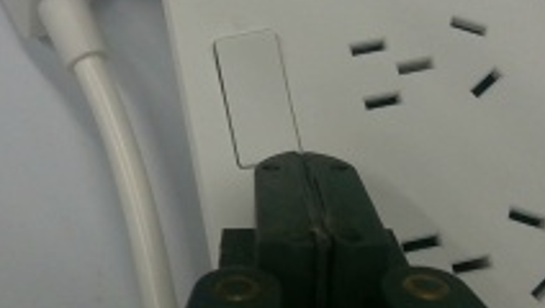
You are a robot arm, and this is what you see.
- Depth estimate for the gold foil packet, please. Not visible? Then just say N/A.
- N/A
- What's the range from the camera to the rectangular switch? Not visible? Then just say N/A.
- approximately 12.1 centimeters
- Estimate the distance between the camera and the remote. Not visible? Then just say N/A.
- N/A
